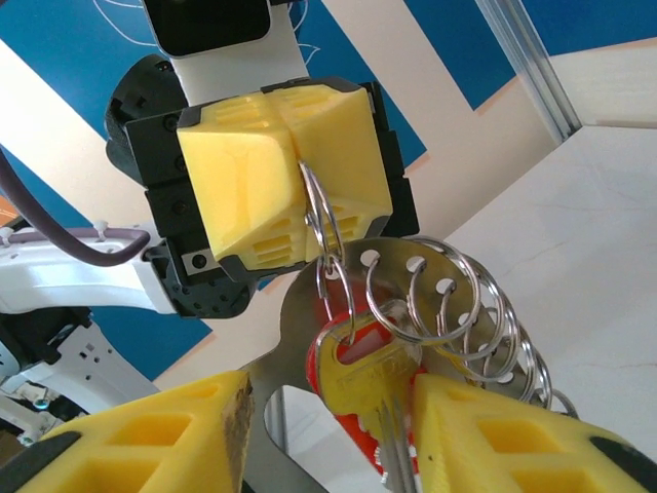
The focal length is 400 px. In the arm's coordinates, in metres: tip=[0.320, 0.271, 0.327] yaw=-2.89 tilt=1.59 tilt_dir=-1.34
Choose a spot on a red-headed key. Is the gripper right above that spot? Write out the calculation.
Red-headed key: pixel (366, 441)
Going straight down, the gripper lands at: (332, 390)
Offset right in the image ≈ 0.000 m
Offset up in the image ≈ -0.005 m
Image right, in the arm's axes = (cos(yaw), sin(yaw)) = (cos(-2.89), sin(-2.89)) = (-0.969, -0.249)
Image up, in the arm's axes = (-sin(yaw), cos(yaw)) = (0.249, -0.969)
Move = offset right × image right + offset up × image up = 0.000 × (-0.969, -0.249) + (-0.005) × (0.249, -0.969) = (-0.001, 0.005) m
Goal = tip + move = (0.320, 0.271) + (-0.001, 0.005) = (0.319, 0.276) m
Length of the move = √((-0.001)² + 0.005²) = 0.005 m
Lined up (within 0.02 m)? 0.005 < 0.02, so yes
